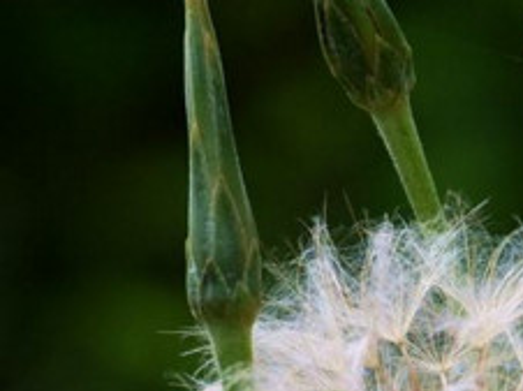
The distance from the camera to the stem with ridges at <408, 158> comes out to 21.6 inches.
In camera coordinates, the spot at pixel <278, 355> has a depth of 22.1 inches.
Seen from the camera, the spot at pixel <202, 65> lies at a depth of 20.2 inches.
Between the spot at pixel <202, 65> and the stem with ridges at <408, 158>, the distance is 1.8 inches.
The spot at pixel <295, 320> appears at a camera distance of 22.6 inches.
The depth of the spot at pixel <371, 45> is 22.1 inches.
